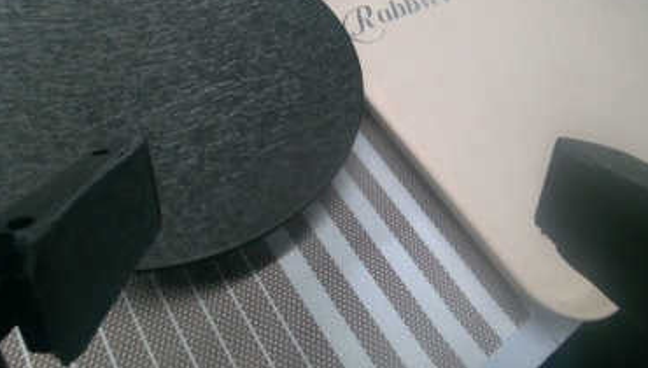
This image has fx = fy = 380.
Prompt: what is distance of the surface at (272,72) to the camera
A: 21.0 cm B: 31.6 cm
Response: A: 21.0 cm

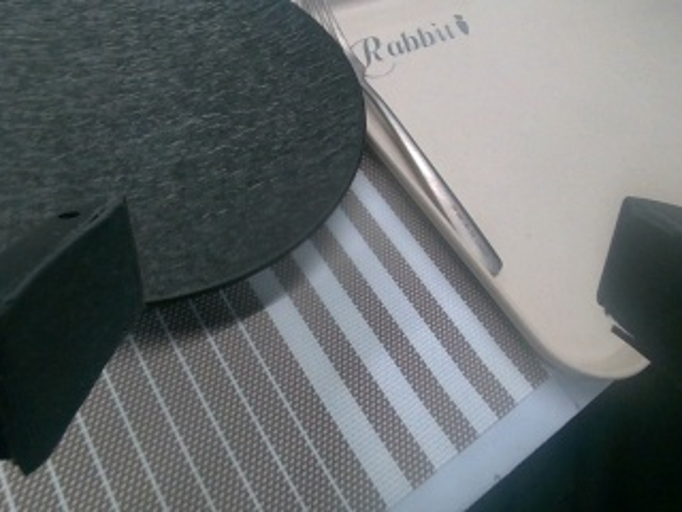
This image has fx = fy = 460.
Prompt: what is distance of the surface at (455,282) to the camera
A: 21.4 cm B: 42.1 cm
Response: A: 21.4 cm

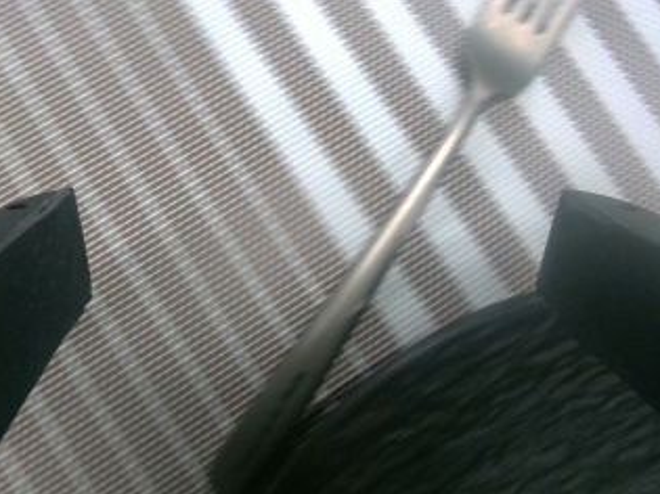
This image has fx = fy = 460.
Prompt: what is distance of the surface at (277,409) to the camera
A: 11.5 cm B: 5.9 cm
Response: A: 11.5 cm

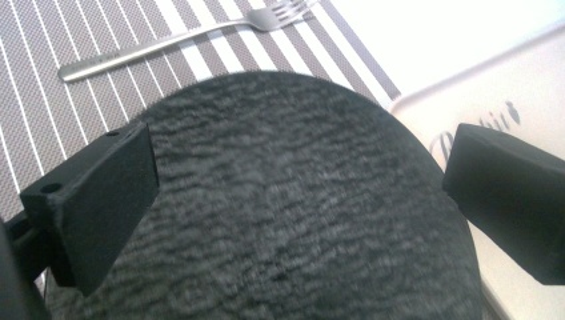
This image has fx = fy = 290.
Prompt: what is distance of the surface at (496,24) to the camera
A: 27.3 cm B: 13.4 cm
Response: A: 27.3 cm

